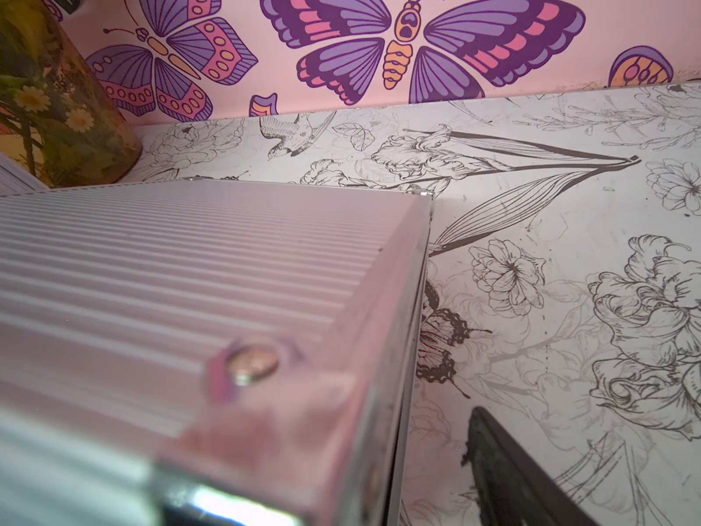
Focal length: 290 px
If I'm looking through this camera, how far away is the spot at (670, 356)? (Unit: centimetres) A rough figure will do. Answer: The spot at (670, 356) sits about 18 centimetres away.
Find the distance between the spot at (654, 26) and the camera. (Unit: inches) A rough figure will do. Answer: 13 inches from the camera.
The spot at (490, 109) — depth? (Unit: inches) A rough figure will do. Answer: Estimated at 14 inches.
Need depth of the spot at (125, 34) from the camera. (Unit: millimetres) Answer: Looks like 400 millimetres.
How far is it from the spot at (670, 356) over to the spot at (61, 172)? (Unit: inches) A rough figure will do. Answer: Approximately 24 inches.
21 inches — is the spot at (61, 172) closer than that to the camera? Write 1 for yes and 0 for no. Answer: 1
